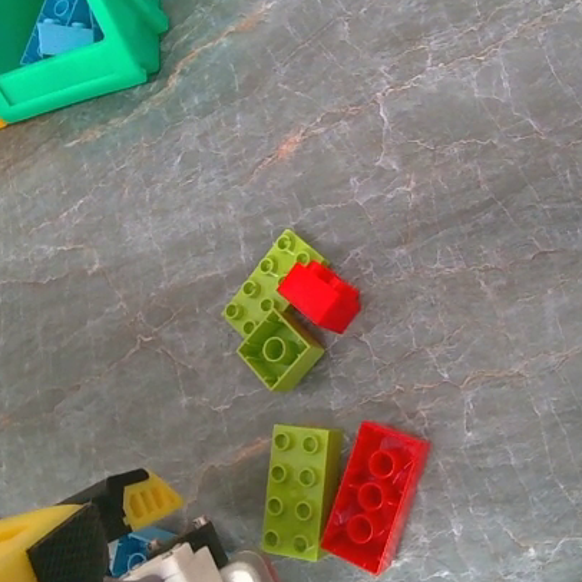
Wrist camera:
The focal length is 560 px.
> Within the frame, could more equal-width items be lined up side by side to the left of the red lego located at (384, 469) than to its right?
Yes.
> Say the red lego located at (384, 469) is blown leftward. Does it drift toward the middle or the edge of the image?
The middle.
